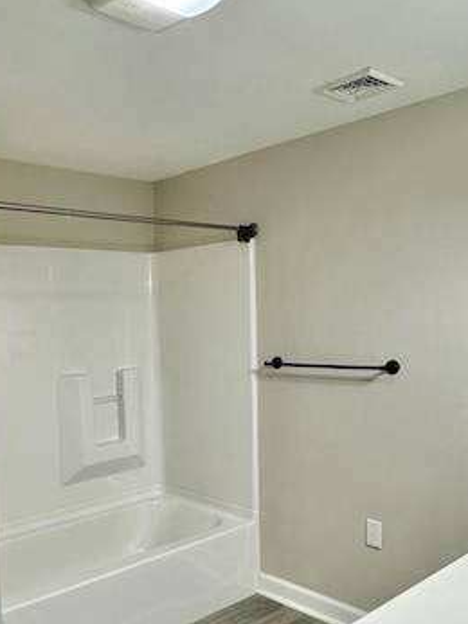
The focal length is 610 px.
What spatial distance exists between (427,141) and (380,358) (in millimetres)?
860

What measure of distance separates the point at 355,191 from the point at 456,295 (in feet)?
2.04

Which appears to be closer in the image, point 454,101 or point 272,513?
point 454,101

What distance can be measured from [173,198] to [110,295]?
68 centimetres

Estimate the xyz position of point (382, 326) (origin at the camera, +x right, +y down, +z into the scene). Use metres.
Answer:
(0.59, 0.07, 2.60)

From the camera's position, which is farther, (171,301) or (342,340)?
(171,301)

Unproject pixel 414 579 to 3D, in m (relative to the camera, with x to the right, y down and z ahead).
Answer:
(0.71, 1.10, 2.51)

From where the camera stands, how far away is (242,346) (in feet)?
10.2

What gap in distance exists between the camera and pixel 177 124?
2583mm

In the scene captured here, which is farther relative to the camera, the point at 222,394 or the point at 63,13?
the point at 222,394

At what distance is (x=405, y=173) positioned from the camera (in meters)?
2.55

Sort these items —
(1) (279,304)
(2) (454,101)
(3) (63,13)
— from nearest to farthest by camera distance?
(3) (63,13) → (2) (454,101) → (1) (279,304)

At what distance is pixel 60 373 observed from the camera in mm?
3072

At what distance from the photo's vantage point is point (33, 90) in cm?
212

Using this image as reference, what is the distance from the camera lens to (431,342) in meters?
2.47

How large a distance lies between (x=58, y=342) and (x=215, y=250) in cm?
95

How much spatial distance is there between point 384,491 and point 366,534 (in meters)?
0.22

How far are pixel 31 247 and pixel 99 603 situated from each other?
5.64 ft

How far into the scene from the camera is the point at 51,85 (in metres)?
2.08

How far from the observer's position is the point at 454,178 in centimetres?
242

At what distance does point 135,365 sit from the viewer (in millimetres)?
3406

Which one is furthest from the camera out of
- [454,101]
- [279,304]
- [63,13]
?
[279,304]

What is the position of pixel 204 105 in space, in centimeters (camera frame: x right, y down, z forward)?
(-13, -77, 237)
